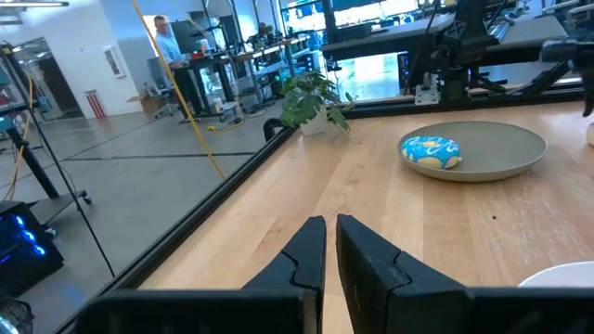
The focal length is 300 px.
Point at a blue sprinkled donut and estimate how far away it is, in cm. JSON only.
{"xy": [430, 151], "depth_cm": 42.7}
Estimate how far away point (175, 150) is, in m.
3.444
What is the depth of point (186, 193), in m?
2.436
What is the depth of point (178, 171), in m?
2.907
